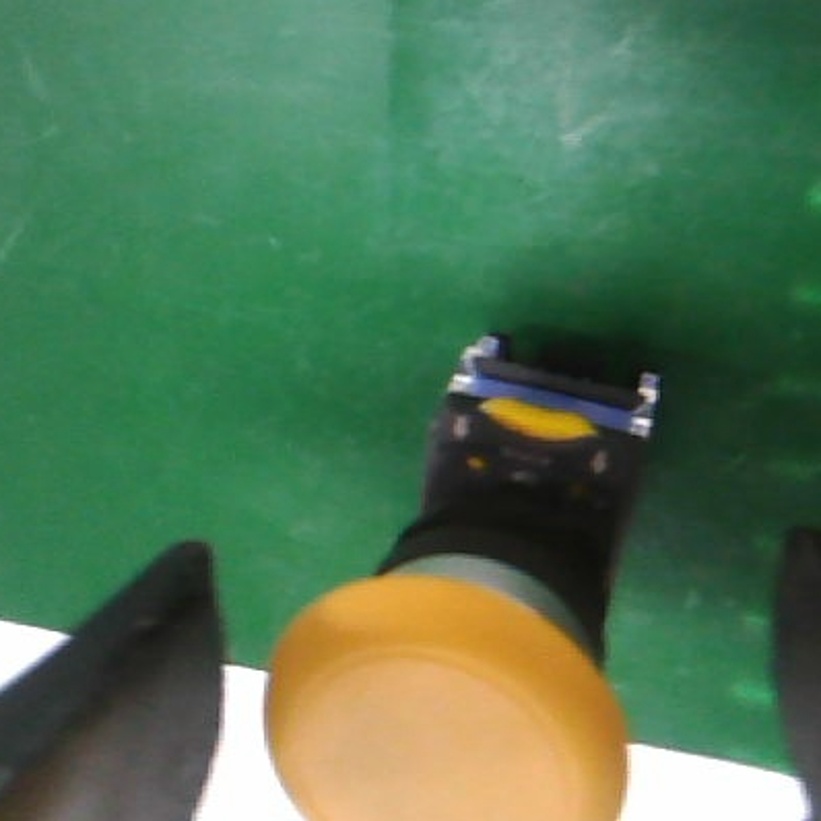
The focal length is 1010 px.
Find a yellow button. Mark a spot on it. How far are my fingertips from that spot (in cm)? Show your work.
Where the fingertips would meet: at (518, 616), depth ≈ 11.7 cm
Yellow button: at (442, 723), depth ≈ 10.3 cm
Ahead = object depth − fingertip depth = 10.3 − 11.7 = -1.4 cm
Right of the fingertips ≈ -0.8 cm
Down from the fingertips ≈ 0.7 cm
Straight-line distance = √(ahead² + right² + down²) = √((-1.4)² + (-0.8)² + 0.7²) = 1.8 cm
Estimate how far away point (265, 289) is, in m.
0.168
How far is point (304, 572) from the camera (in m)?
0.187
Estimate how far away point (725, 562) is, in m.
0.168
